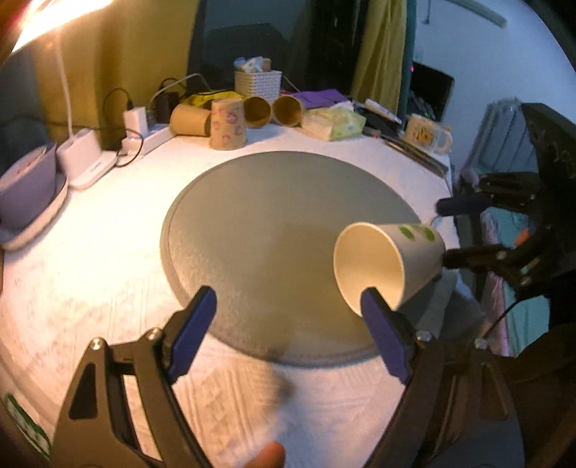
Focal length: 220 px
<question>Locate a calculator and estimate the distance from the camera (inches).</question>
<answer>not visible</answer>
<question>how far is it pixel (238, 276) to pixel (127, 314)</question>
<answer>roughly 4.1 inches</answer>
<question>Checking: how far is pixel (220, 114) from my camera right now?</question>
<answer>roughly 12.2 inches</answer>
